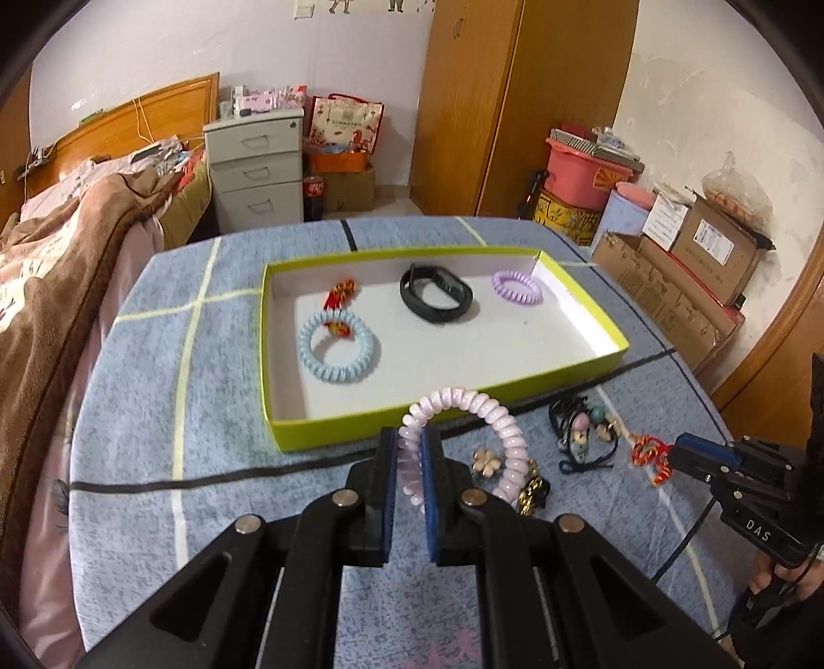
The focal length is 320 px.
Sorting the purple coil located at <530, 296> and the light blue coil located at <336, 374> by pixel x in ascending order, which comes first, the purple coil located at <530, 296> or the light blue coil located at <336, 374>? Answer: The light blue coil.
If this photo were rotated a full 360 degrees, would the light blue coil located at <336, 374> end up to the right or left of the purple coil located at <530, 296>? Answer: Left.
